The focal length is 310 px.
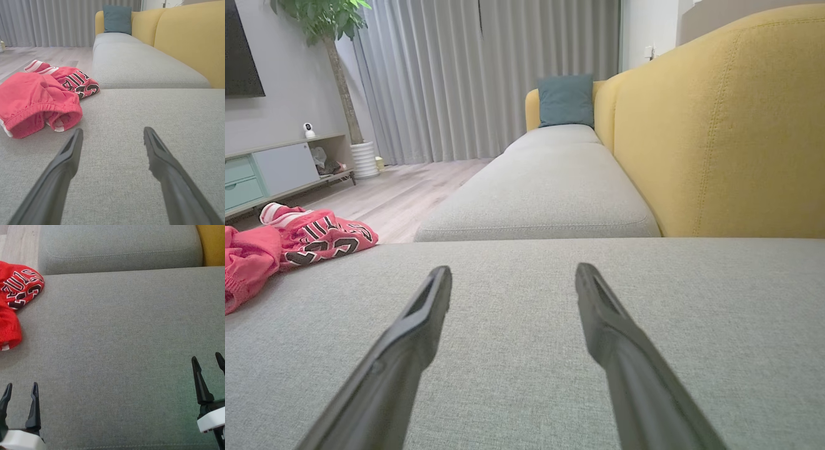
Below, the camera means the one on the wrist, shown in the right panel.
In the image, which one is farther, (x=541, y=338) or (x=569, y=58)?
(x=569, y=58)

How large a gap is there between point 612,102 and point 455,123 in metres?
2.627

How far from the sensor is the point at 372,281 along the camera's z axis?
1.253 feet

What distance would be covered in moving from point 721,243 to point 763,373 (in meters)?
0.250

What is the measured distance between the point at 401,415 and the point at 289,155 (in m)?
2.902

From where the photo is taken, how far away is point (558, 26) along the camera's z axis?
337.2 cm

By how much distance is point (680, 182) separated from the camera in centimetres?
59.6

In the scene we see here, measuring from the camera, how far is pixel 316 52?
120.47 inches

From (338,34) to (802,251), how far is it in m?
3.788

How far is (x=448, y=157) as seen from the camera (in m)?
3.951

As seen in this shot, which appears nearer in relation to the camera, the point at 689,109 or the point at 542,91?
the point at 689,109

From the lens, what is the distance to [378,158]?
11.786 ft

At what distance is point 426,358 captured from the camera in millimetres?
79

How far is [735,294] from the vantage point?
29.7 centimetres

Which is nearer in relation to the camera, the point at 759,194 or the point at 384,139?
the point at 759,194

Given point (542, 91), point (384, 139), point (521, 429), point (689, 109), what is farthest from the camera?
point (384, 139)

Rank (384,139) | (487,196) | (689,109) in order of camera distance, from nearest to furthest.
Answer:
(689,109), (487,196), (384,139)

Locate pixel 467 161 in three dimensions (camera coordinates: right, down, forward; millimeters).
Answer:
(-702, -763, 3762)

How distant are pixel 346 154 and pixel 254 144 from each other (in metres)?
0.754

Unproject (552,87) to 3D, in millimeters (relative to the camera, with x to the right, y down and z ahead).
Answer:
(231, -1162, 2713)

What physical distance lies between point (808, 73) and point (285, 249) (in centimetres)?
82.8

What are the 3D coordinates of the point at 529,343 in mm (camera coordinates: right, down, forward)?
(4, 101, 255)

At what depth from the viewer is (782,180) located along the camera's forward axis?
498 mm
